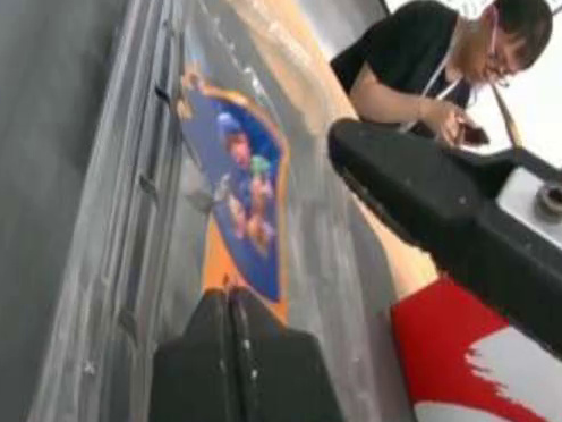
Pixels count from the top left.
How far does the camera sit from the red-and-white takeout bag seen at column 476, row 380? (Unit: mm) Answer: 388 millimeters.
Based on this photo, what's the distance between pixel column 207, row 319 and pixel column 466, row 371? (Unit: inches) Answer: 12.0 inches.
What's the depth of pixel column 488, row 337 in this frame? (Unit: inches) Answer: 15.7 inches.
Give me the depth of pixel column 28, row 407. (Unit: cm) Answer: 11.2 centimeters.
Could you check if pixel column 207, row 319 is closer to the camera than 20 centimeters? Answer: Yes.
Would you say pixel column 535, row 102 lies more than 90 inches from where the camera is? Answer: Yes.
